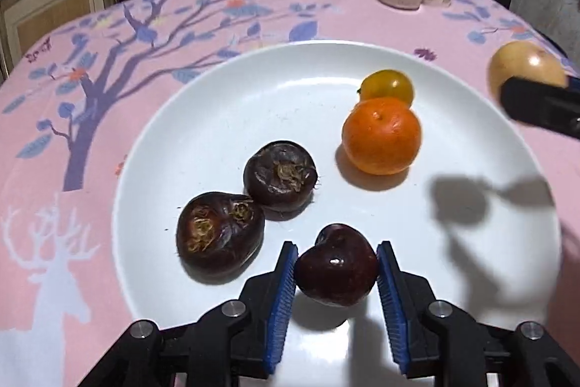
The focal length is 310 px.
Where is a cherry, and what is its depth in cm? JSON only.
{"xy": [338, 271], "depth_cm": 10.5}
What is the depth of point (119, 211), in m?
0.129
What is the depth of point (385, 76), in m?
0.198
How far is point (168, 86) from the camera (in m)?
0.235
